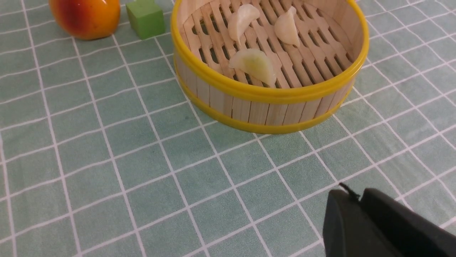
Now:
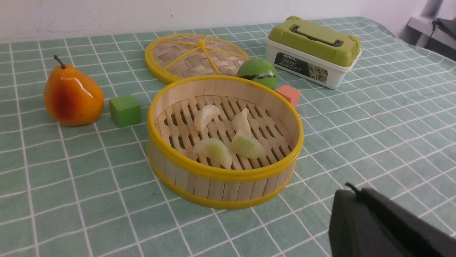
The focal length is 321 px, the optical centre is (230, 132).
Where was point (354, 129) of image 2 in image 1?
[428, 28]
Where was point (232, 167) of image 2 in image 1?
[277, 85]
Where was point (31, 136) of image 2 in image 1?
[44, 53]
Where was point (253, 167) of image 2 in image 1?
[302, 83]
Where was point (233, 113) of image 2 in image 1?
[275, 15]
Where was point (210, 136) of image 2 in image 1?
[248, 46]
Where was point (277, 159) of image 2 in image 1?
[332, 72]
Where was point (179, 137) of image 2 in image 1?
[211, 48]
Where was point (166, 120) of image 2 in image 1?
[194, 27]
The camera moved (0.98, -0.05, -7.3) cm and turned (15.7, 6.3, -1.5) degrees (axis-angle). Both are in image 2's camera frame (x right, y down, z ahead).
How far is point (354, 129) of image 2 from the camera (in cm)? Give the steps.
Same point in image 1: (428, 28)
Lens distortion: small
With the camera's turn undone = (428, 28) rotated by (-15.7, -6.3, 1.5) degrees = (376, 127)
Shift in x = 376 - 354 = 22 px
Pixels from centre = 376 - 230 = 146 px
Depth = (focal length × move right - pixels from centre × move ahead) / shift = (321 × 0.98 - 146 × (-7.3)) / 22 = (314.58 - (-1065.8)) / 22 = 1380.38 / 22 = 62.7 cm
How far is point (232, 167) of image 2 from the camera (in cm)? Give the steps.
Same point in image 1: (277, 85)
Lens distortion: small
With the camera's turn undone = (277, 85) rotated by (-15.7, -6.3, 1.5) degrees = (241, 174)
Shift in x = 241 - 232 = 9 px, too small to triangulate
Depth by eye ≈ 44.5 cm
